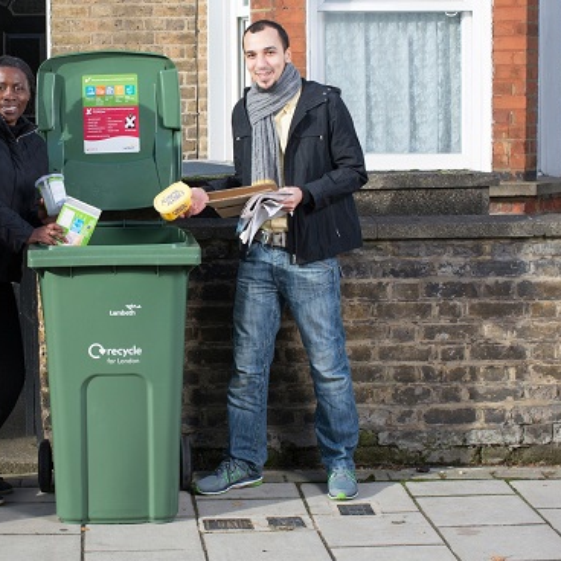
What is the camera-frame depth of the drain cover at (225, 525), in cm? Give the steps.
Edge pixels: (202, 525), (253, 524)
Real size across the view: about 19.0 cm
Size in pixels = sqrt((253 - 202)^2 + (525 - 524)^2) = 51 px
Focal length: about 1650 px
Distance = focal length * real size / size in pixels = 1650 * 19.0 / 51 = 614.7 cm
